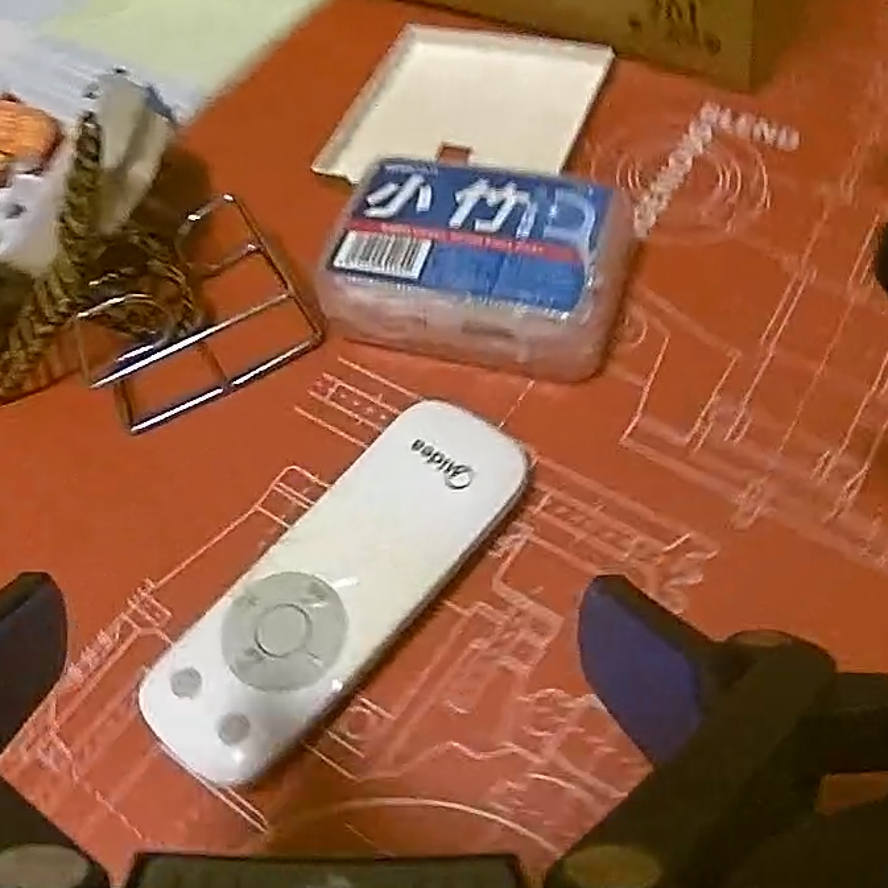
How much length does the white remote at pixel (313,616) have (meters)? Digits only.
0.118
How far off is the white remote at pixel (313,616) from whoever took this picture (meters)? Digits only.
0.237
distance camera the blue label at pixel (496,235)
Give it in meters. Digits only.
0.276
